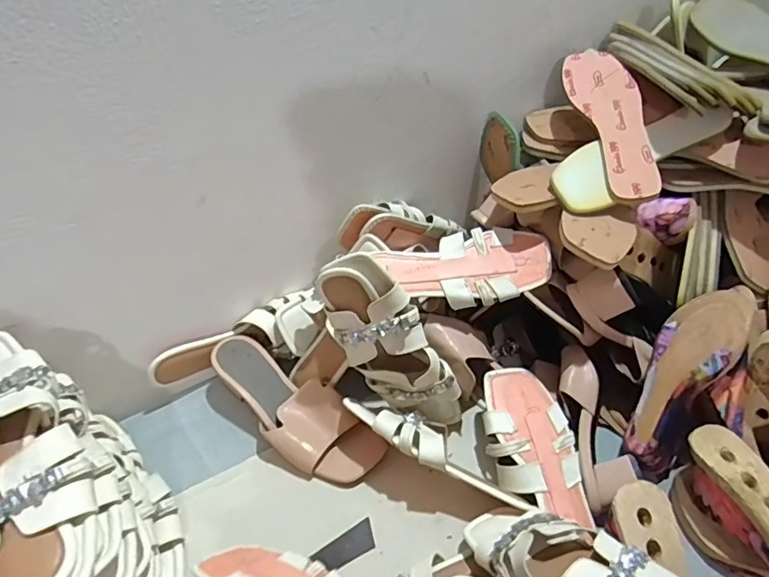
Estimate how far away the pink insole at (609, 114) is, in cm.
64.8
